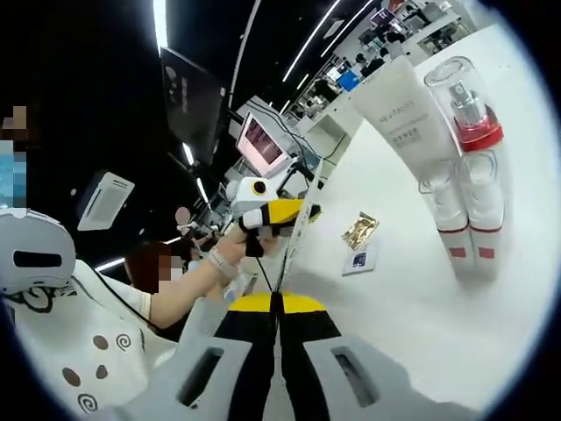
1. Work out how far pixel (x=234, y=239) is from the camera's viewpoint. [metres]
About 0.316 metres
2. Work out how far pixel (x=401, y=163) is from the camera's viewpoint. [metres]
About 0.308 metres
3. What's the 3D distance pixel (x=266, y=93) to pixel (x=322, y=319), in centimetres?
About 556.5 centimetres
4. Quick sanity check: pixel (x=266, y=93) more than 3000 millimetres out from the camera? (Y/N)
Y
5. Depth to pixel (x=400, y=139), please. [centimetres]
About 10.3 centimetres
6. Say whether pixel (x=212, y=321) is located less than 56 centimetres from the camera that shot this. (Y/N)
Y
